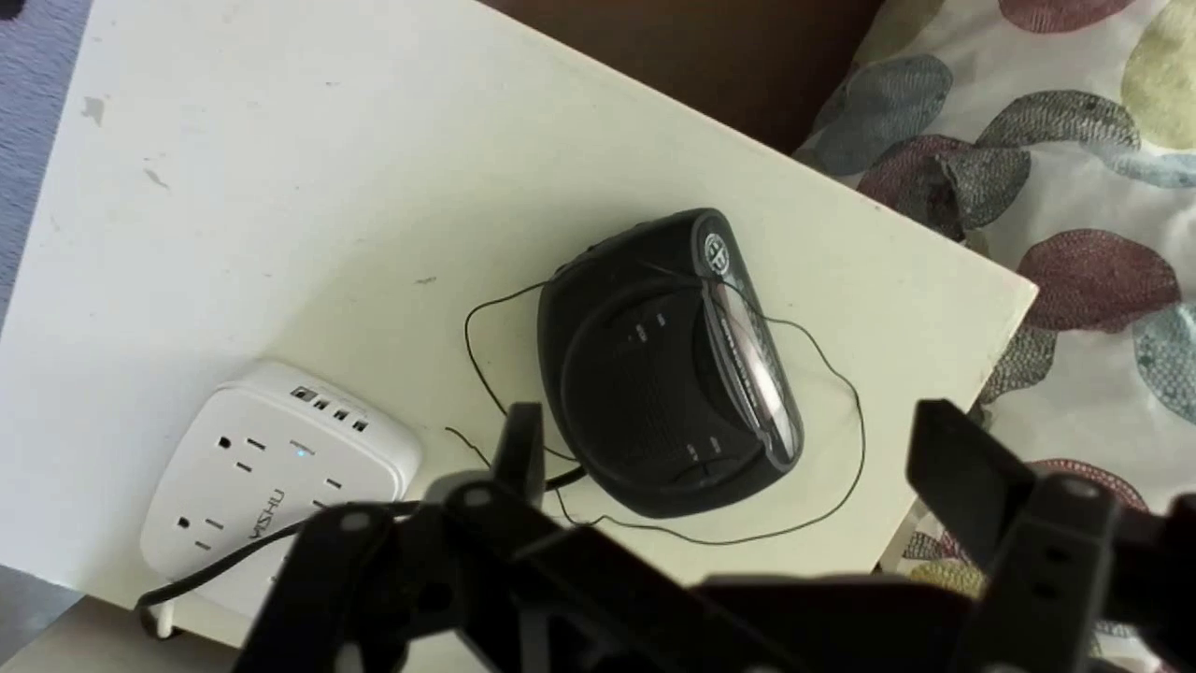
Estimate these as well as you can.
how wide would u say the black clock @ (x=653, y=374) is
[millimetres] Somewhere near 106 mm.
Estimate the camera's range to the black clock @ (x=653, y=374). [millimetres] Close to 292 mm.
